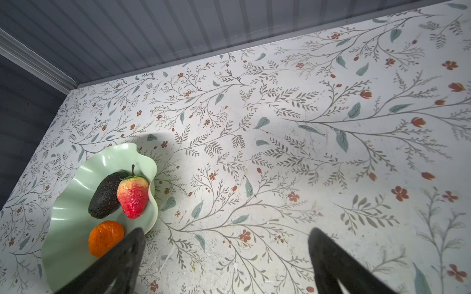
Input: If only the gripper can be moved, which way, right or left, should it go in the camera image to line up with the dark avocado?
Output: left
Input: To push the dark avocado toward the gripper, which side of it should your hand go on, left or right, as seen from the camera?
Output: left
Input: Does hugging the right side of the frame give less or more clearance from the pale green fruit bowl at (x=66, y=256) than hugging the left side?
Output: more
